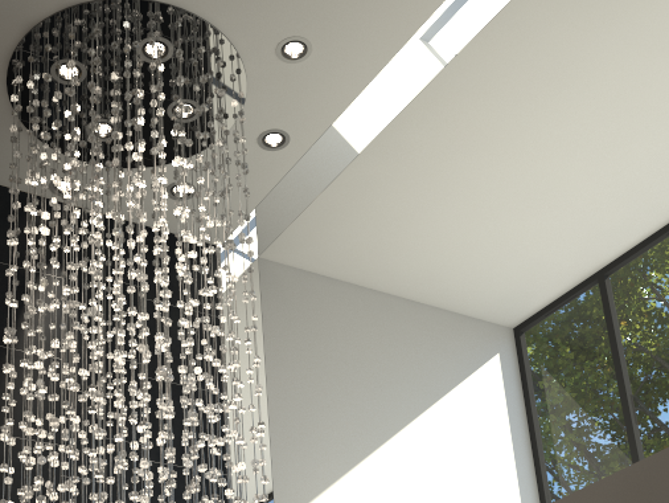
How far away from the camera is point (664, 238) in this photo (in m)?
8.14

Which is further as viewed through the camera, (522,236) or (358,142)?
(522,236)

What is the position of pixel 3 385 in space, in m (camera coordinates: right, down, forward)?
(-1.87, 0.74, 6.33)

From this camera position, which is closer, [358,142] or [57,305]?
[57,305]

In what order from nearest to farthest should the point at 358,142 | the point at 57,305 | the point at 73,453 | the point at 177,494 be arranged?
the point at 73,453
the point at 57,305
the point at 177,494
the point at 358,142

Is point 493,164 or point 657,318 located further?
point 657,318

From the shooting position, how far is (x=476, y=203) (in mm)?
7712

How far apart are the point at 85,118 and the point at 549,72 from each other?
2.58 meters

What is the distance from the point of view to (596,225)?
26.4ft

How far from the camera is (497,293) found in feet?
28.4

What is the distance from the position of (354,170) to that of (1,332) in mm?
2366

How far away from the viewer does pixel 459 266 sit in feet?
27.3

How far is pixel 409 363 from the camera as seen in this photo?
8288mm

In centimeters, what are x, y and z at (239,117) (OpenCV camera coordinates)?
(-55, -74, 679)

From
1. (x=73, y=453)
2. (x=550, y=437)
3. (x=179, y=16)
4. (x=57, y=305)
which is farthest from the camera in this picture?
(x=550, y=437)

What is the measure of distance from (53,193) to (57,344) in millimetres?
2207

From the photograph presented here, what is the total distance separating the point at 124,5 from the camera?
6016 millimetres

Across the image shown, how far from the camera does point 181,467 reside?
6.73m

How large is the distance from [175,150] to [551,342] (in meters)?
3.59

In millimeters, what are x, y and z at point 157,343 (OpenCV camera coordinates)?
(-852, 436, 5523)

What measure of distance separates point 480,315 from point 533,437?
3.33 feet

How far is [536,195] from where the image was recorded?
7.70m

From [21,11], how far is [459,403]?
4130 mm
